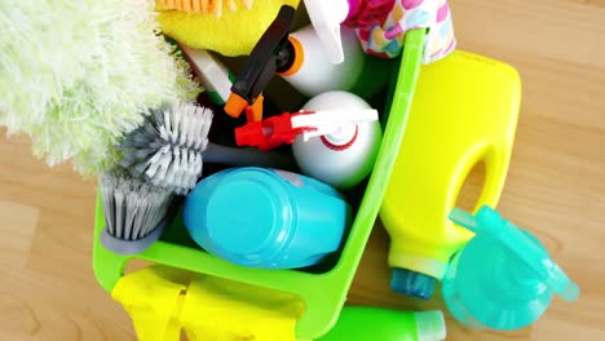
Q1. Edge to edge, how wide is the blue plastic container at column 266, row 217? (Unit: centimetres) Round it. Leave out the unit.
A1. 9

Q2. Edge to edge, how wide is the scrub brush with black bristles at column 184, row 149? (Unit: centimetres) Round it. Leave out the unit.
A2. 8

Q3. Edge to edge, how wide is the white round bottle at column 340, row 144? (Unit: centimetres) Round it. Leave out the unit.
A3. 9

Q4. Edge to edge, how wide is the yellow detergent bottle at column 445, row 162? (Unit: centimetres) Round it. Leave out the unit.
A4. 12

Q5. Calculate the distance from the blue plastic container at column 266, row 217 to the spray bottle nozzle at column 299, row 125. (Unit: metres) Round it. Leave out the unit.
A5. 0.10

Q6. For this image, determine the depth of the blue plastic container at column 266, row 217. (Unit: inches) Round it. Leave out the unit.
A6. 36

